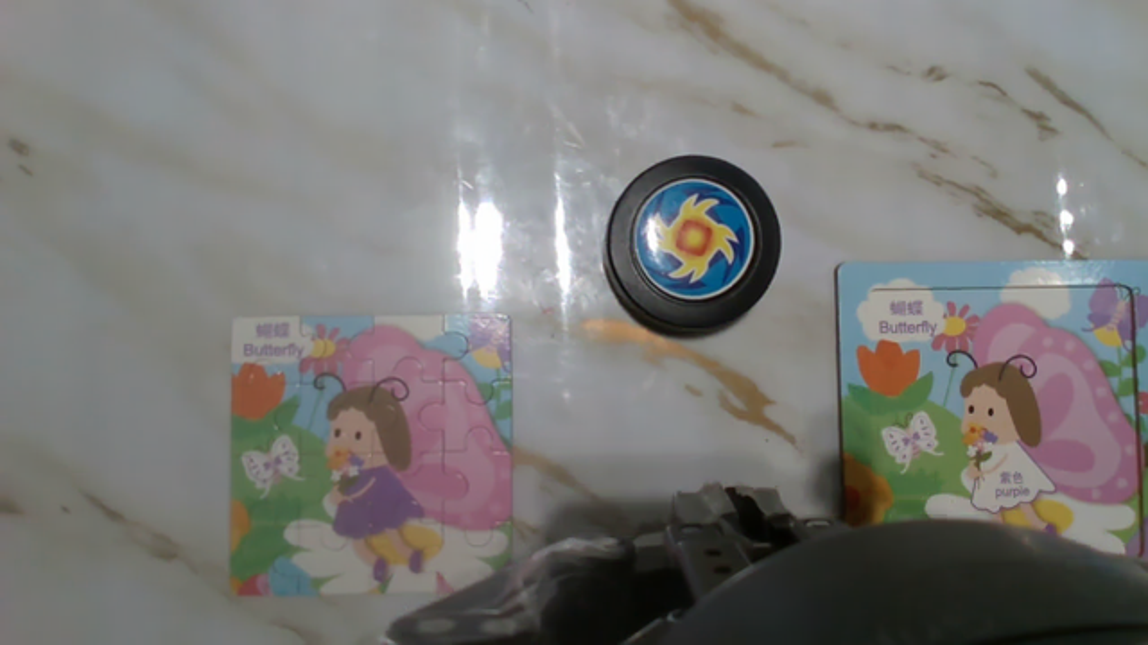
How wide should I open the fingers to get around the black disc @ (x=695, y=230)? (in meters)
I'd say 0.072 meters.

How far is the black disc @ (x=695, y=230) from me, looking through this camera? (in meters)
Roughly 0.335 meters from the viewpoint.

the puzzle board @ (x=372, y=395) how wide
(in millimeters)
It measures about 121 millimeters.

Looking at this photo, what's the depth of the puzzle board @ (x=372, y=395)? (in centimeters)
About 35.6 centimeters from the camera.

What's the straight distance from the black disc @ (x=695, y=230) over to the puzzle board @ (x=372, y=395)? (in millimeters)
Around 157 millimeters.

